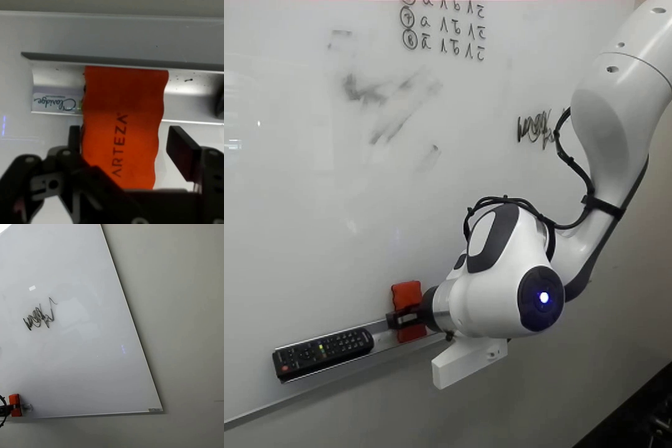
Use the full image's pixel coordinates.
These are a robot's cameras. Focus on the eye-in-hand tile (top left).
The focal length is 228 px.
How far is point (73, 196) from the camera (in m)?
0.103
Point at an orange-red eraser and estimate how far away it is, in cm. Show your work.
Position in the image: (123, 93)
Edge pixels: (82, 125), (158, 130)
Size in pixels = √((158 - 82)² + (130 - 125)²) = 76 px
True size ≈ 5.1 cm
Depth = focal length · true size / size in pixels = 228 · 5.1 / 76 = 15.3 cm
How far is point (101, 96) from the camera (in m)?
0.151
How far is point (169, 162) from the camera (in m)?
0.212
